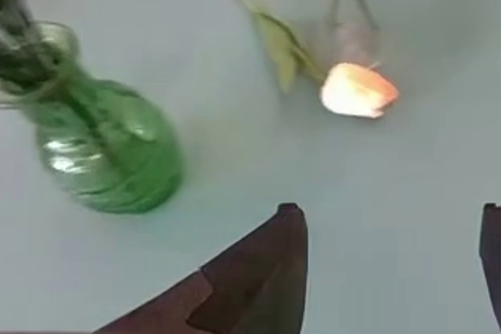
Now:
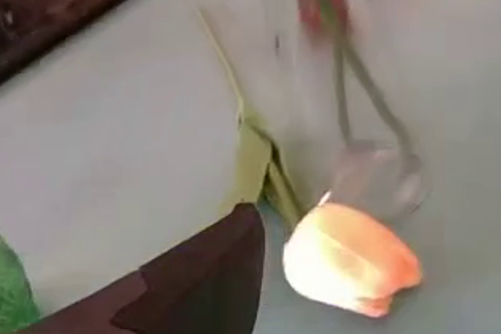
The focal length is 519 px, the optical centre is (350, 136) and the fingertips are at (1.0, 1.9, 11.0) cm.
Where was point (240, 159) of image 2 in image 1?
[266, 41]
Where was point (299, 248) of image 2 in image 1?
[333, 89]
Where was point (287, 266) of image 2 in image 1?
[327, 99]
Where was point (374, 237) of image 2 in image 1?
[369, 77]
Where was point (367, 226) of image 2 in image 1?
[364, 72]
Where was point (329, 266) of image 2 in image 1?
[352, 95]
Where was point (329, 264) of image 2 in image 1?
[352, 95]
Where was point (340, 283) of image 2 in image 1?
[359, 103]
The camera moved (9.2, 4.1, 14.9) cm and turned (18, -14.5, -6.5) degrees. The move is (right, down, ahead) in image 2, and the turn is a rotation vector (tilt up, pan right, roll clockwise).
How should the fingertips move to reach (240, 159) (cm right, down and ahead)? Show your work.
Match in image 1: (266, 41)
Lens distortion: small
Without the rotation = (266, 41) rotated by (-18, 14.5, 6.5) degrees = (401, 205)
Disparity in x = 401 - 240 = 161 px
Pixels from centre = 401 - 350 = 51 px
Depth = (focal length * move right - pixels from centre * move ahead) / disparity = (519 * 9.2 - 51 * 14.9) / 161 = (4774.8 - 759.9) / 161 = 4014.9 / 161 = 24.9 cm
Right of the camera = (x - centre x) * depth / focal length = (240 - 350) * 24.9 / 519 = -5.3 cm
Down from the camera = (y - centre y) * depth / focal length = (159 - 136) * 24.9 / 519 = 1.1 cm
From the fingertips = (right, down, depth) - fingertips = (-5.3, 1.1, 24.9) - (1.0, 1.9, 11.0) = (-6.3, -0.8, 13.9) cm
Between the fingers? no
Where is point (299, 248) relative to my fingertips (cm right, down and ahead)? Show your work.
Match in image 1: (333, 89)
Lens distortion: small
Without the rotation = (333, 89) rotated by (-18, 14.5, 6.5) degrees = (464, 262)
Disparity in x = 464 - 299 = 165 px
Pixels from centre = 464 - 350 = 114 px
Depth = (focal length * move right - pixels from centre * move ahead) / disparity = (519 * 9.2 - 114 * 14.9) / 165 = (4774.8 - 1698.6) / 165 = 3076.2 / 165 = 18.6 cm
Right of the camera = (x - centre x) * depth / focal length = (299 - 350) * 18.6 / 519 = -1.8 cm
Down from the camera = (y - centre y) * depth / focal length = (248 - 136) * 18.6 / 519 = 4.0 cm
From the fingertips = (right, down, depth) - fingertips = (-1.8, 4.0, 18.6) - (1.0, 1.9, 11.0) = (-2.8, 2.1, 7.6) cm
Between the fingers? no
